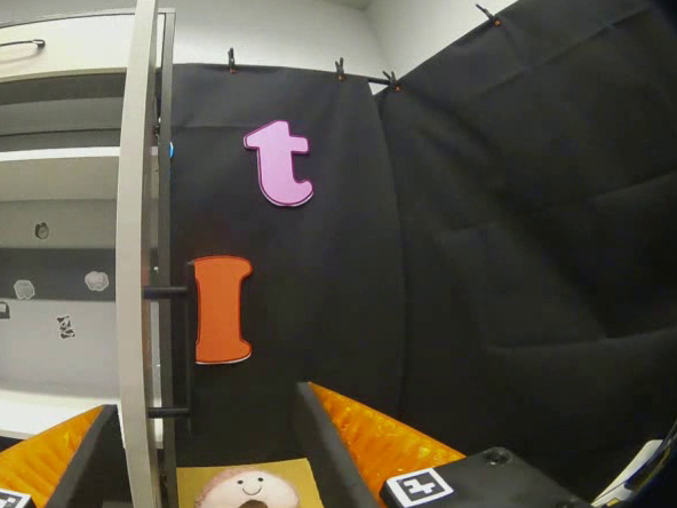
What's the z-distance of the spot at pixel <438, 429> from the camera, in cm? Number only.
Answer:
89
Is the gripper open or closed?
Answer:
It is open.
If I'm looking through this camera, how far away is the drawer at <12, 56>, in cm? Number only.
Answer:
32
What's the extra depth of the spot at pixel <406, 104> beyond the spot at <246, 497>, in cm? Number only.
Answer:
65
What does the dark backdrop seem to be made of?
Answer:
It seems to be made of black fabric.
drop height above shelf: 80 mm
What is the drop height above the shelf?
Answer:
The drop height above the shelf is 80 mm.
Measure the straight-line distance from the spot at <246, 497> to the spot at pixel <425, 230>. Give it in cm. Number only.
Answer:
88
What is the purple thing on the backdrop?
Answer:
It is a cutout of the letter t.
